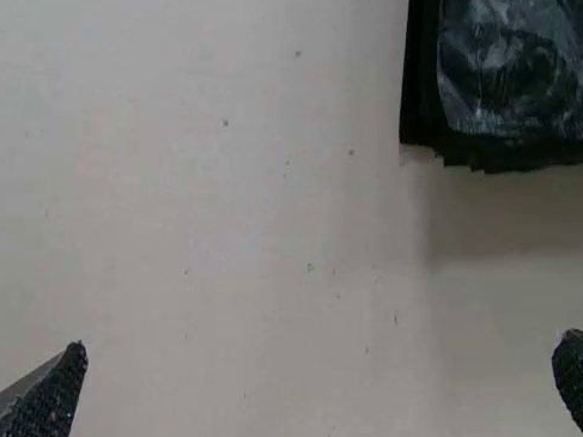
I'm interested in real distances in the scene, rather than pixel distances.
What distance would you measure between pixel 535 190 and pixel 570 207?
3.4 cm

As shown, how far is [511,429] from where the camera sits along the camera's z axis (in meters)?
0.543

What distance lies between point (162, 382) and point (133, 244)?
0.099m

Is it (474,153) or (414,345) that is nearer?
(474,153)

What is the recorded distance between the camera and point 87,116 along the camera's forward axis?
1.639 feet

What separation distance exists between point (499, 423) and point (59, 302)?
41.7 centimetres

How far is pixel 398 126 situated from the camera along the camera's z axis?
50.8 centimetres

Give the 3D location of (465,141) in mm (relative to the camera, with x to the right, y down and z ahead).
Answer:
(124, -40, 428)

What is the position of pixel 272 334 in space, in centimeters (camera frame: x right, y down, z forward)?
(-1.8, 8.0, 52.6)

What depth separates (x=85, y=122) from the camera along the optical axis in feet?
1.641

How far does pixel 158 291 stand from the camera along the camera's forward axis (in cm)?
51.8

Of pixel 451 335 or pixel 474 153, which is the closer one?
pixel 474 153

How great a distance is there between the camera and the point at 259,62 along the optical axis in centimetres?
49.9

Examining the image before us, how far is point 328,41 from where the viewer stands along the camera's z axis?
49.9cm

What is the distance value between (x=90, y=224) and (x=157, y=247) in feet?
0.198

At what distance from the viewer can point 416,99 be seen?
0.499 m

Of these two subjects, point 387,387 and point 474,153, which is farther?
point 387,387

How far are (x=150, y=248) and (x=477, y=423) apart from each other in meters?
0.326

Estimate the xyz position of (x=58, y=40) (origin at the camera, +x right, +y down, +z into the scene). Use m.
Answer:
(-0.194, -0.110, 0.492)

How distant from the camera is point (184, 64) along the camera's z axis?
497mm

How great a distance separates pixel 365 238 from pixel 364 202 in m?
0.024
